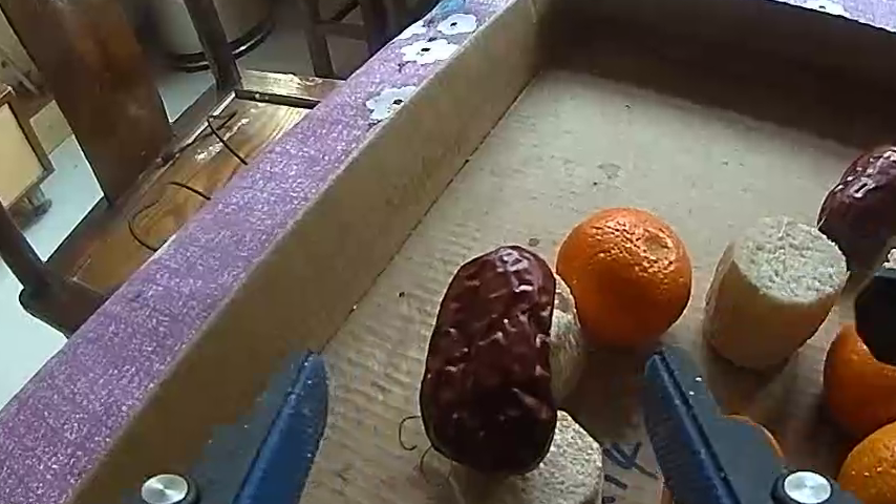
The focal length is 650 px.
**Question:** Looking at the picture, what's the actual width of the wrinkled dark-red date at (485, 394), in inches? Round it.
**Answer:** roughly 1 in

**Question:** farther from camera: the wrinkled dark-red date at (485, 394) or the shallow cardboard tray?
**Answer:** the shallow cardboard tray

